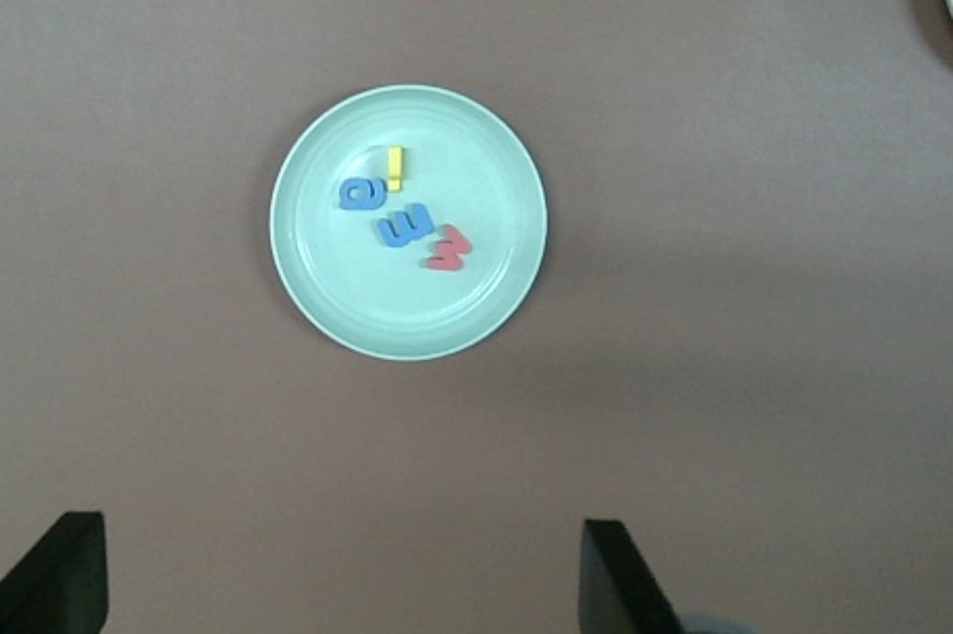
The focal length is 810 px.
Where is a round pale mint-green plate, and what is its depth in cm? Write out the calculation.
Position in the image: (373, 296)
Endpoints: (271, 222), (546, 222)
Apparent size = 546 - 271 = 275 px
Real size ≈ 19.9 cm
Depth = focal length * real size / apparent size = 810 * 19.9 / 275 = 58.6 cm
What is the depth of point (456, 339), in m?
0.598
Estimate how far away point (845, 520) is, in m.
0.656
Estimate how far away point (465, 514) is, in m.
0.643
